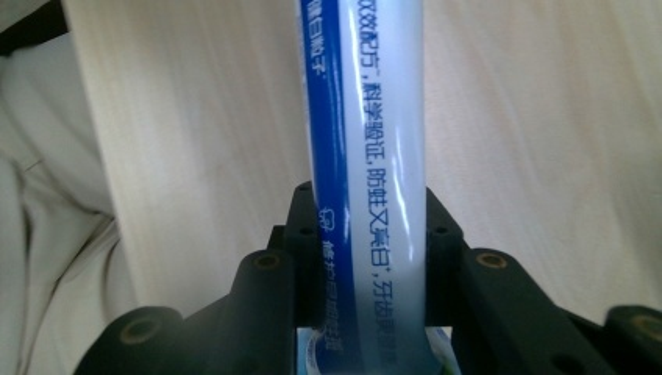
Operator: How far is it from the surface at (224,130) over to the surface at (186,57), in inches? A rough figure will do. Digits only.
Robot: 2
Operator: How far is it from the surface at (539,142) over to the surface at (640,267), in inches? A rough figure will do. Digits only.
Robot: 3
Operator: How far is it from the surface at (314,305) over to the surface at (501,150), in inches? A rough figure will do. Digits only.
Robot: 6
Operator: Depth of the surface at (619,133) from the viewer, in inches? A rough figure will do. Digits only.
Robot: 7
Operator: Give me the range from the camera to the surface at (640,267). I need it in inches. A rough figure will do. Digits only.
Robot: 7
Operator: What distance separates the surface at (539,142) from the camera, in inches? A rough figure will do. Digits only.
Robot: 7
